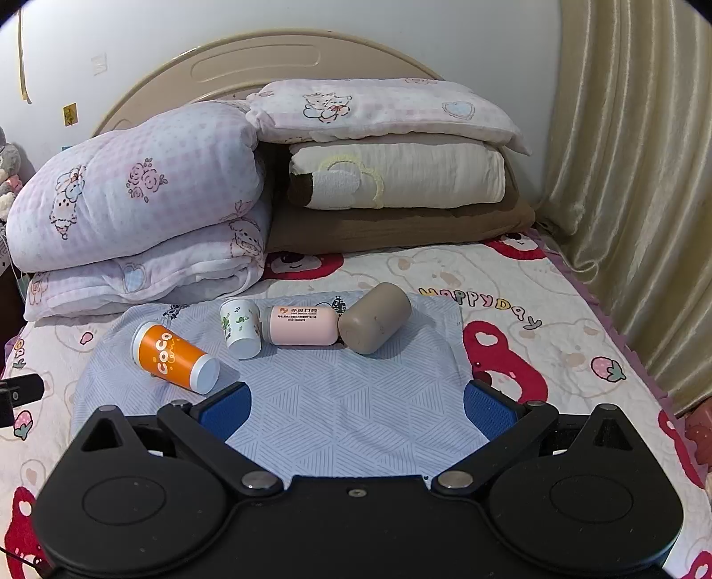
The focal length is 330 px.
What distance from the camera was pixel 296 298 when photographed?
2.053 feet

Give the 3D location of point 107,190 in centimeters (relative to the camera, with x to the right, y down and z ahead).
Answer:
(-46.0, -22.1, 45.6)

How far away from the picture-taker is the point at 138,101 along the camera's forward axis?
0.752m

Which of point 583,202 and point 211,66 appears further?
point 583,202

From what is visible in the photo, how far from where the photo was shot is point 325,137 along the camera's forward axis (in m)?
0.614

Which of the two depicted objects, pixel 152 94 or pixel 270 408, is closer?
pixel 270 408

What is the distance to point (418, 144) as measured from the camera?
0.641 metres

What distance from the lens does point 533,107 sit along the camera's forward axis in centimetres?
97.4

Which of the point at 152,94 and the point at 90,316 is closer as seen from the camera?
the point at 90,316

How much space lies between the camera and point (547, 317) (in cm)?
60.5

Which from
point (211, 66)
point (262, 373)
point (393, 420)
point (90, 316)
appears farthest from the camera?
point (211, 66)

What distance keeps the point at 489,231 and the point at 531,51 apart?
83.6 cm

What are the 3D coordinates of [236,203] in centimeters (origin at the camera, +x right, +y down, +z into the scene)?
(-22.2, -19.8, 56.9)

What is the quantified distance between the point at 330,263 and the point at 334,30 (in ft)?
2.470

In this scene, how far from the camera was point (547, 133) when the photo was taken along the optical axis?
3.424 ft

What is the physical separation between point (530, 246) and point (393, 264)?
1.246 ft

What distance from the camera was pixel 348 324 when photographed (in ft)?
1.616

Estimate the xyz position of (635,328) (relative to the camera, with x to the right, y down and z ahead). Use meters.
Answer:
(0.743, 0.049, 0.649)

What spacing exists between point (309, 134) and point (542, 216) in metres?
1.016

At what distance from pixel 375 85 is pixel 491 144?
0.316 m

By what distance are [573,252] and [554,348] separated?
72.2 cm

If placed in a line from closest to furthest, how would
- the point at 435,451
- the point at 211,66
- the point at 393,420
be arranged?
the point at 435,451, the point at 393,420, the point at 211,66

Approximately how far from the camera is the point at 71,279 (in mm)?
526
